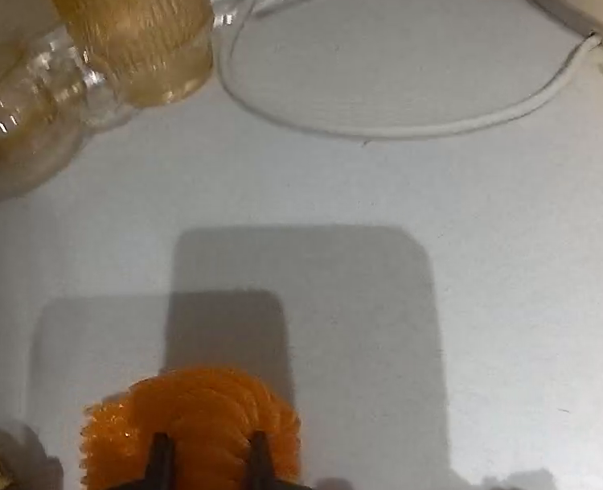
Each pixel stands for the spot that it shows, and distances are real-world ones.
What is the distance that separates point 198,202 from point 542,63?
20.2cm

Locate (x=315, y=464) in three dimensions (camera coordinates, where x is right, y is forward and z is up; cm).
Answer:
(0.6, 14.2, -6.7)

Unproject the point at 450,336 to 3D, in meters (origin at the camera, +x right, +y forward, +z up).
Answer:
(0.051, 0.161, -0.029)

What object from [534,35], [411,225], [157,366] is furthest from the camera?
[534,35]

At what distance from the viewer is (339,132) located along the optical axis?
0.728ft

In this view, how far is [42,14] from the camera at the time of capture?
0.224 m

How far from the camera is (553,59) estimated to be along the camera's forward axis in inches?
9.58

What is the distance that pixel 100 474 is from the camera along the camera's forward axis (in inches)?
4.75

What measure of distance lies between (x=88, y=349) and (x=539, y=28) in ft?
1.002

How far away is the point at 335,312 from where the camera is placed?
17.2cm

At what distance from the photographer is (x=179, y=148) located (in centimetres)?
23.1

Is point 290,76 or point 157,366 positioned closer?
point 157,366

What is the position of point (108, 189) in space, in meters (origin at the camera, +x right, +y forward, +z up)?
(-0.090, 0.222, 0.028)

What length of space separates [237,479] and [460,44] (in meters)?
0.248

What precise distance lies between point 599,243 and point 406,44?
148 mm

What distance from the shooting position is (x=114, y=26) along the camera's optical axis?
21.1 centimetres

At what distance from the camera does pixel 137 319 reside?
0.179 meters

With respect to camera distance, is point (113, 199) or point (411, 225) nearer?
point (411, 225)

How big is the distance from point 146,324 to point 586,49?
11.18 inches

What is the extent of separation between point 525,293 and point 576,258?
30mm

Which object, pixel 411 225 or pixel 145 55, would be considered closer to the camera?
pixel 411 225

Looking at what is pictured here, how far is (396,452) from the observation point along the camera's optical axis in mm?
142

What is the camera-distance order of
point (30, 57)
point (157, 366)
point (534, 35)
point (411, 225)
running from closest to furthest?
1. point (157, 366)
2. point (411, 225)
3. point (30, 57)
4. point (534, 35)
